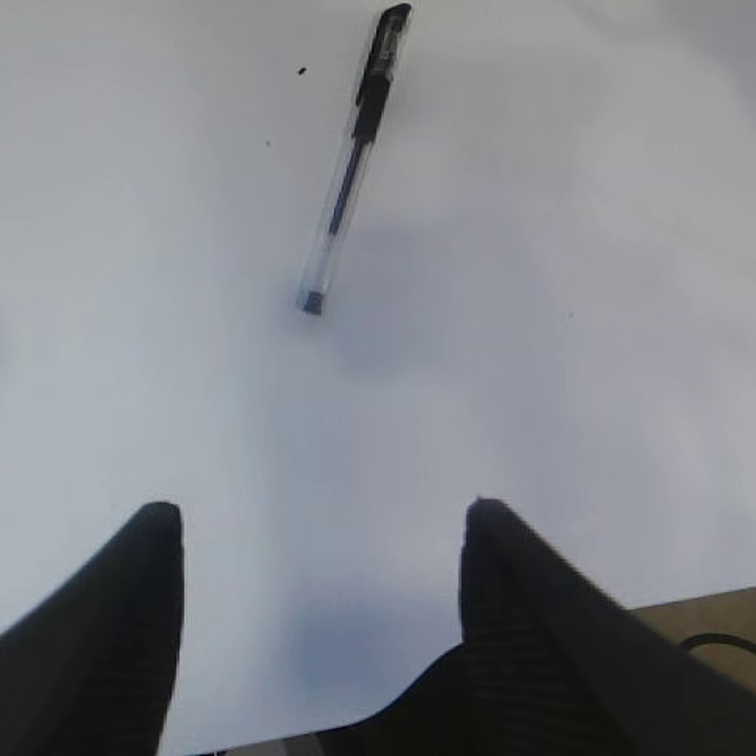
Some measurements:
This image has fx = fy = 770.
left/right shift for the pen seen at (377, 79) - 2.6 centimetres to the right
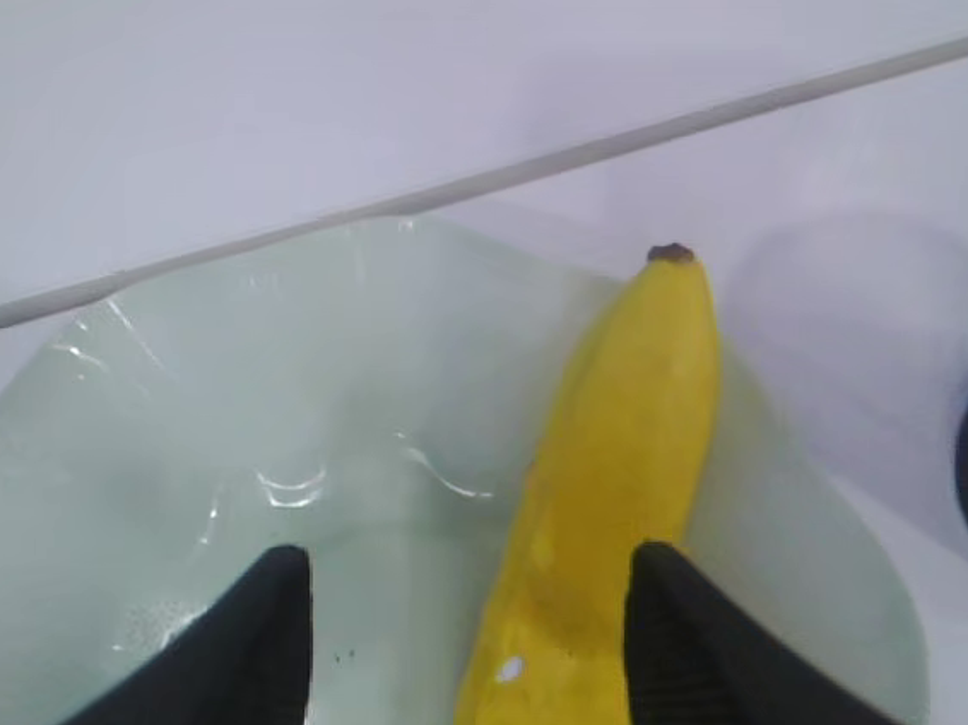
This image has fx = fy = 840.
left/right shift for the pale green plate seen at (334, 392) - 3.3 centimetres to the left
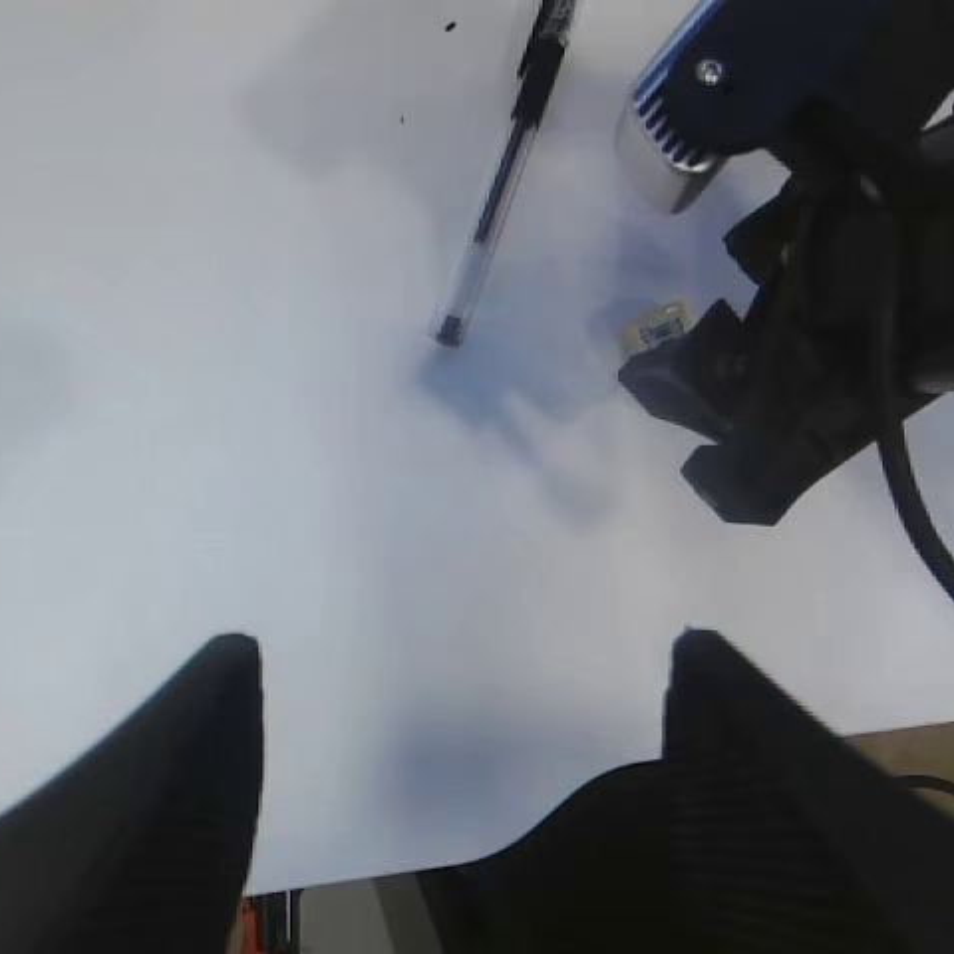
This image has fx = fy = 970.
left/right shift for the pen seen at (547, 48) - 3.0 centimetres to the right
